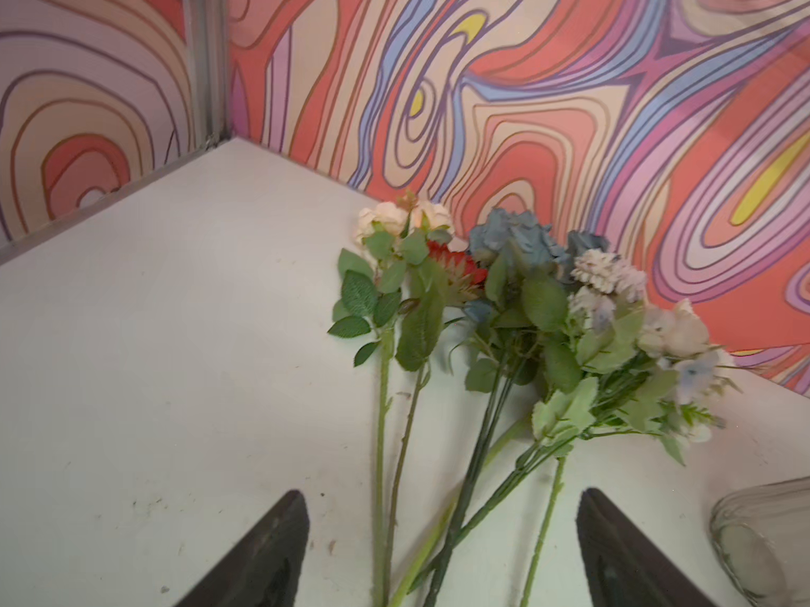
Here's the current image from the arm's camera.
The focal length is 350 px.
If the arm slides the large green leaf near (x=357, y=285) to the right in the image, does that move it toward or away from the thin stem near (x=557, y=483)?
Toward.

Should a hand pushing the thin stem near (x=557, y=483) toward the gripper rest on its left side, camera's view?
No.

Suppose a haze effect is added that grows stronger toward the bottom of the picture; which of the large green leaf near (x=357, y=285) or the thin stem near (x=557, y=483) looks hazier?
The thin stem.

